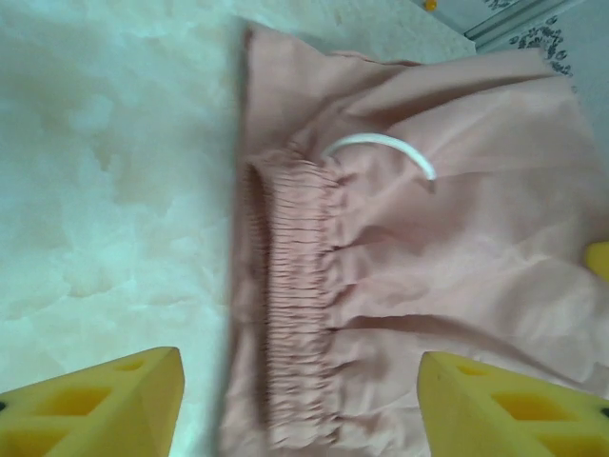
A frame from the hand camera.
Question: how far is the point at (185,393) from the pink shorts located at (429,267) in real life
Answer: 6.1 inches

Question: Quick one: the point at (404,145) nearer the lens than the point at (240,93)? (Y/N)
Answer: Y

